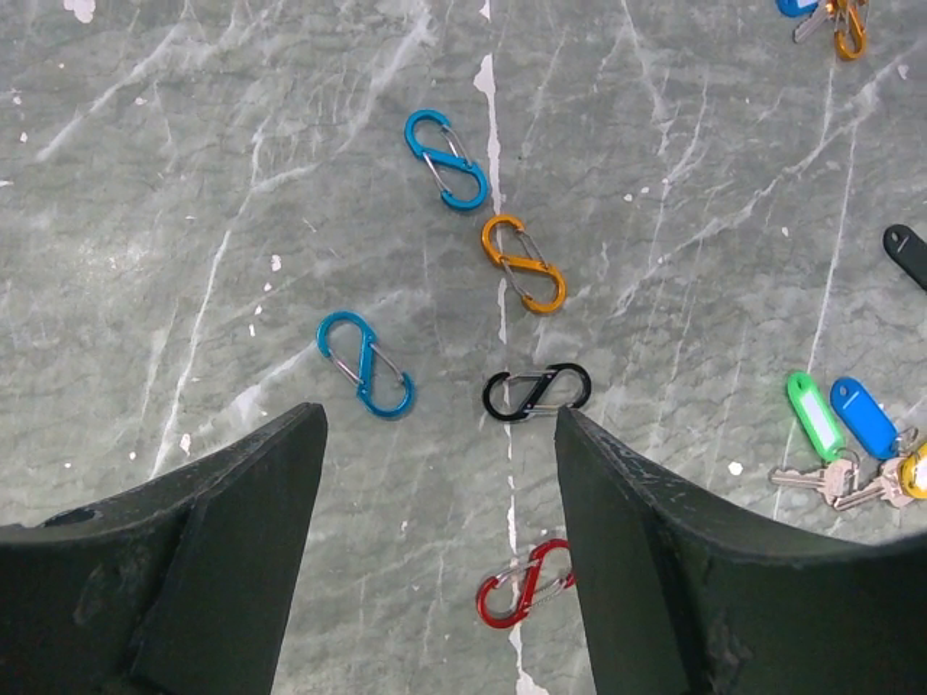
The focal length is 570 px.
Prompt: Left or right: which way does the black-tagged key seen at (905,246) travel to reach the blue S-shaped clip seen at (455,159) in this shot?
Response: left

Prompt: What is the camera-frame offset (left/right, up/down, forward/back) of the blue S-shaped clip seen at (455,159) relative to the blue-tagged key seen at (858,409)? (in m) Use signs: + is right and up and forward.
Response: (-0.212, 0.119, -0.034)

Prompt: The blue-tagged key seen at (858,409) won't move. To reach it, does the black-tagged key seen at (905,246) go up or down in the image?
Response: down

